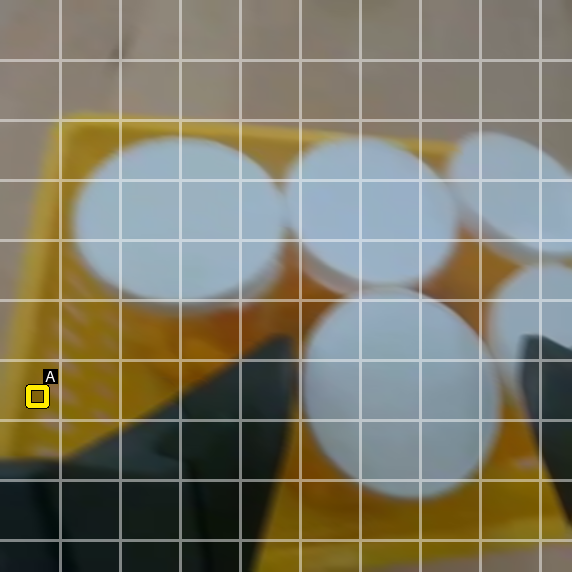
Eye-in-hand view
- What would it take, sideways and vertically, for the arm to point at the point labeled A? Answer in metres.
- That's 0.079 metres left and 0.005 metres down.
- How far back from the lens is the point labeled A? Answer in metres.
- 0.108 metres or so.
